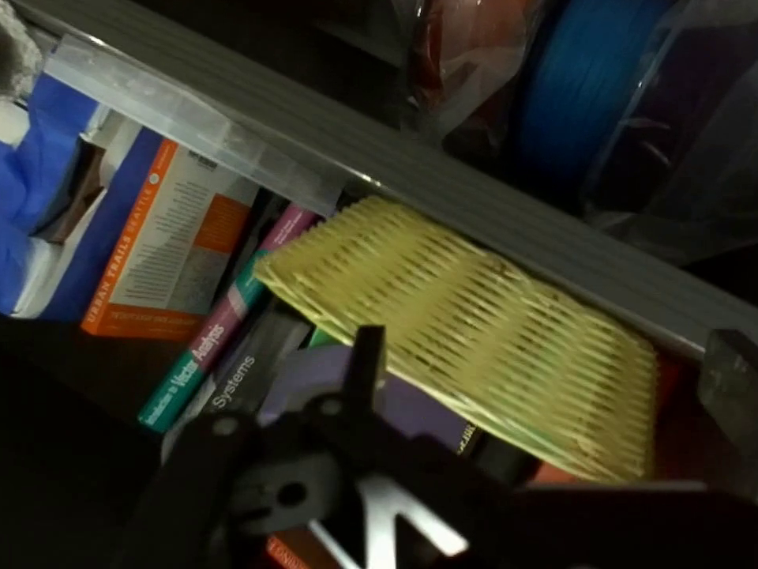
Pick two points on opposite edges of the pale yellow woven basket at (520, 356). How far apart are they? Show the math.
Physical size ≈ 18.6 cm
Edges: (300, 237), (651, 431)
Apparent size = sqrt((651 - 300)^2 + (431 - 237)^2) = 401 px
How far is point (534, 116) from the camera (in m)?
0.418
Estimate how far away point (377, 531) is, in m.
0.097
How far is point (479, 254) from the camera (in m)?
0.257
